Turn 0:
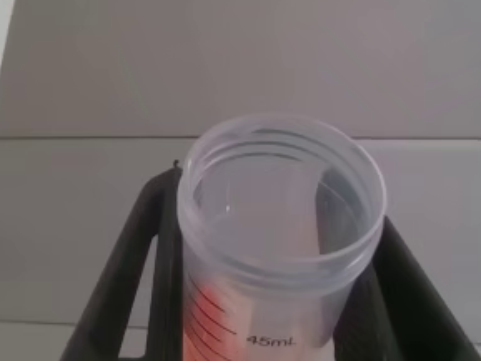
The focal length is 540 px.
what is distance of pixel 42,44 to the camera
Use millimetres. 1171 millimeters
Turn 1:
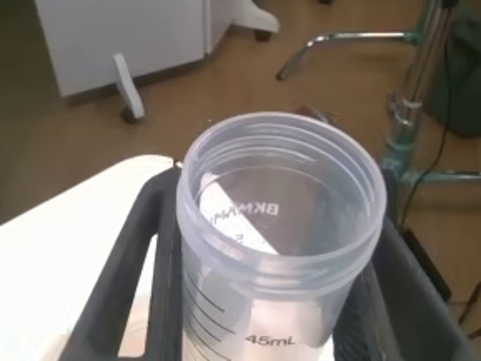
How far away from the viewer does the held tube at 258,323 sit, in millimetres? 98 millimeters
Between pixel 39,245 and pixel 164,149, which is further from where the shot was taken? pixel 164,149
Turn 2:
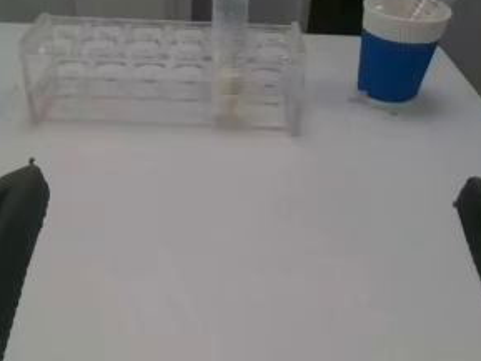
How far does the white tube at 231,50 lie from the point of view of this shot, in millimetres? 459 millimeters
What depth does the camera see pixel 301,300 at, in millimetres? 330 millimeters
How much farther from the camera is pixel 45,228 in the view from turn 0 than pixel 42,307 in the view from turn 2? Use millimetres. 781 millimeters
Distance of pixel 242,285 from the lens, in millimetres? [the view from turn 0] 90 millimeters
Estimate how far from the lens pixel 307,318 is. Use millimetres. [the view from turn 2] 319 millimeters
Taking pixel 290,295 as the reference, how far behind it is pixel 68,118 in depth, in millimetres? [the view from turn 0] 1077 millimeters
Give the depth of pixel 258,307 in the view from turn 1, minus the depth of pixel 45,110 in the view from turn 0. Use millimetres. -1074 millimeters
